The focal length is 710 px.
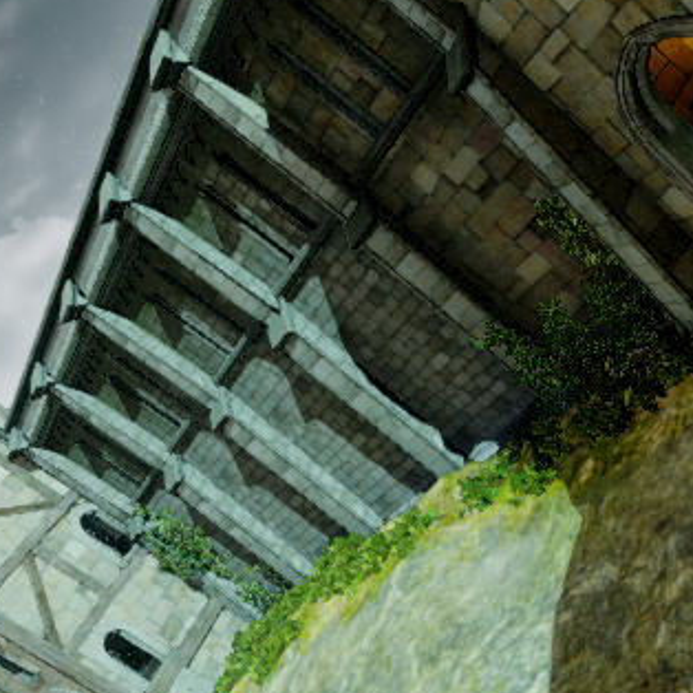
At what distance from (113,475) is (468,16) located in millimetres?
18413

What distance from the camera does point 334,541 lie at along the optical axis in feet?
64.7

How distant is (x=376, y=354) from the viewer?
51.0 feet

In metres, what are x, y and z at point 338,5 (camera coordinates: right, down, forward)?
(-0.07, -5.65, 11.72)

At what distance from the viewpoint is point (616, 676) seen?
23.5ft

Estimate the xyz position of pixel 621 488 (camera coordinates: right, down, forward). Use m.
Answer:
(3.90, 2.00, 9.57)

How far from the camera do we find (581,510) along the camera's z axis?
1017 cm

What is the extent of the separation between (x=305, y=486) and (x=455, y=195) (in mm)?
8993

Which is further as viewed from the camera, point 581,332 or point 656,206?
point 581,332

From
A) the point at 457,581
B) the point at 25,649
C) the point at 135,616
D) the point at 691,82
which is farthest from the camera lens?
the point at 135,616

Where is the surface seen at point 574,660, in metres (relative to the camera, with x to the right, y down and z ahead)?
(2.64, 3.60, 7.88)

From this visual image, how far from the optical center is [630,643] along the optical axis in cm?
738

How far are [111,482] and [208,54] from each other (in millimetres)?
14947

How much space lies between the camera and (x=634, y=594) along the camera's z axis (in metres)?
7.86

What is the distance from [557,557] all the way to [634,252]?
455cm

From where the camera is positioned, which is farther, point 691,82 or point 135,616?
point 135,616

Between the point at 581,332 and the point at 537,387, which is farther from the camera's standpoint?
the point at 537,387

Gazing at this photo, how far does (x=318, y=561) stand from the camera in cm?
1958

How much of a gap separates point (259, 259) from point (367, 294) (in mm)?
2588

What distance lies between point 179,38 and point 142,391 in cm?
999

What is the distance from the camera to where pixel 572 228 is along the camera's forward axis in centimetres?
1182

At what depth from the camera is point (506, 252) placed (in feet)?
42.0

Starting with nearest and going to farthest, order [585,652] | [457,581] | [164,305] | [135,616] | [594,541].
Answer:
[585,652], [594,541], [457,581], [164,305], [135,616]
